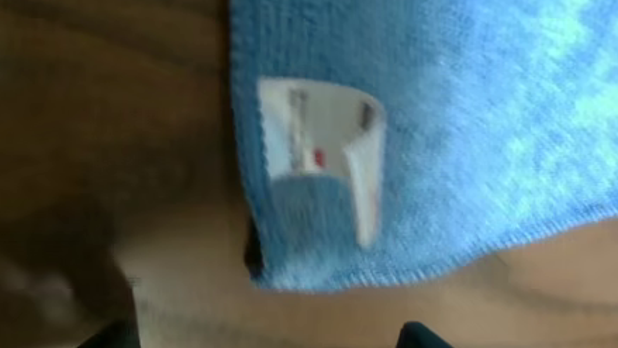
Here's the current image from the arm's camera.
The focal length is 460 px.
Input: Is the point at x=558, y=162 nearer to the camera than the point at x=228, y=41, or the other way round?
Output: point at x=228, y=41
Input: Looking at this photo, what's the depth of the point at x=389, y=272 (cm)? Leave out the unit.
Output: 11.7
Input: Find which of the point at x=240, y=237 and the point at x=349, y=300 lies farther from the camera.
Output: point at x=349, y=300
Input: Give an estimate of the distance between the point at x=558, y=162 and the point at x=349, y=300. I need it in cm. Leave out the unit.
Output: 7.3
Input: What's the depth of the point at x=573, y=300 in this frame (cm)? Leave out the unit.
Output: 17.7
